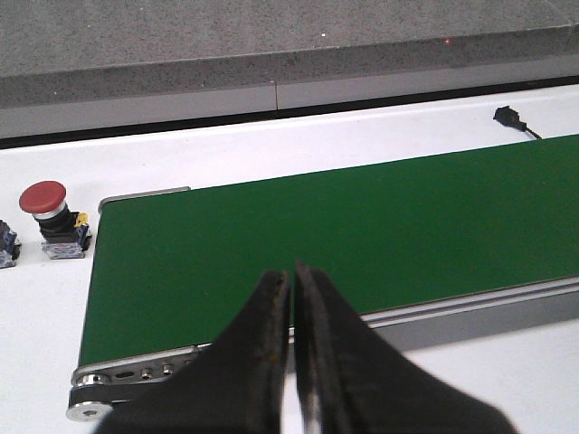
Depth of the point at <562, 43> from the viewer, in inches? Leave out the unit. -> 22.4
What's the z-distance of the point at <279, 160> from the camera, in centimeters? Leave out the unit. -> 53.2
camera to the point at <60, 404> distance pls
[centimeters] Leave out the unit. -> 34.0
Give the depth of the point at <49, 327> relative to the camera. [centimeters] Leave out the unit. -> 38.4
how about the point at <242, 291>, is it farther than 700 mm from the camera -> no
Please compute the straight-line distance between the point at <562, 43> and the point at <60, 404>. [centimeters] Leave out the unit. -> 67.1
